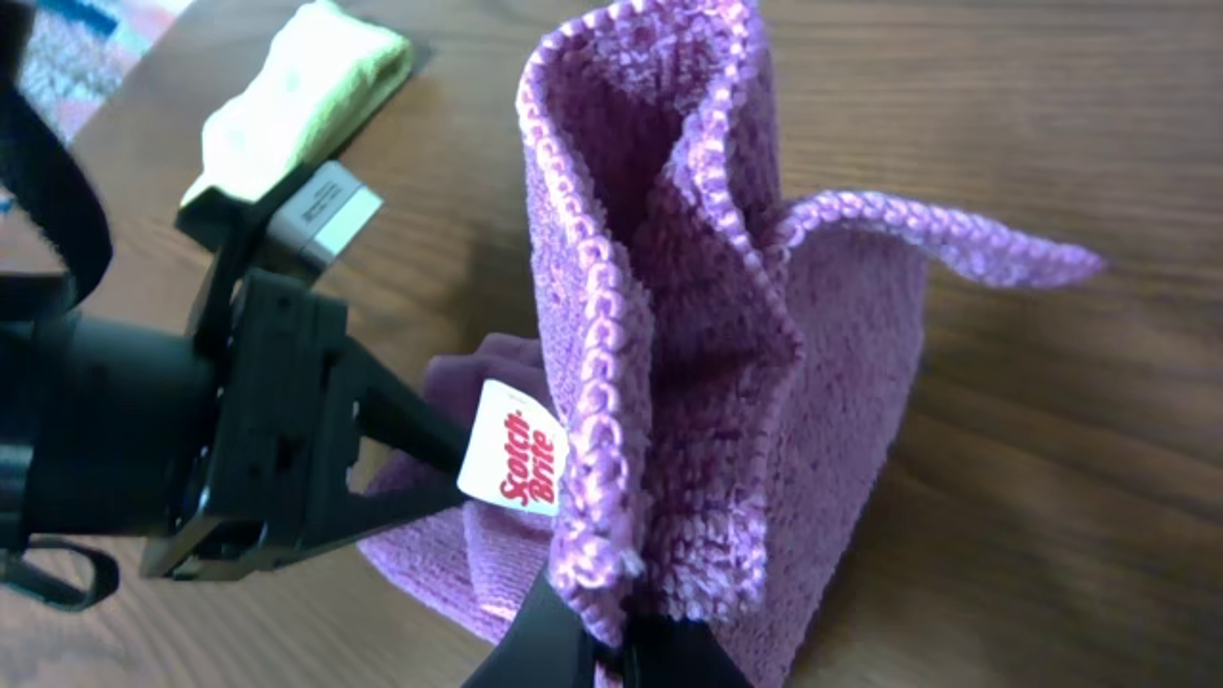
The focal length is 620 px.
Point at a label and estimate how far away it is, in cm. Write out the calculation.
Position in the image: (516, 457)
Endpoints: (505, 505), (533, 399)
Size in pixels = √((533 − 505)² + (505 − 399)²) = 110 px
Real size ≈ 2.9 cm
Distance = focal length × real size ÷ size in pixels = 620 × 2.9 ÷ 110 = 16.3 cm
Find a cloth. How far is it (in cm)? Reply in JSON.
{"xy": [337, 65], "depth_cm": 40.1}
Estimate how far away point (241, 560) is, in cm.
16.2
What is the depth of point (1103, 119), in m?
0.21
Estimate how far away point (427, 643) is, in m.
0.22
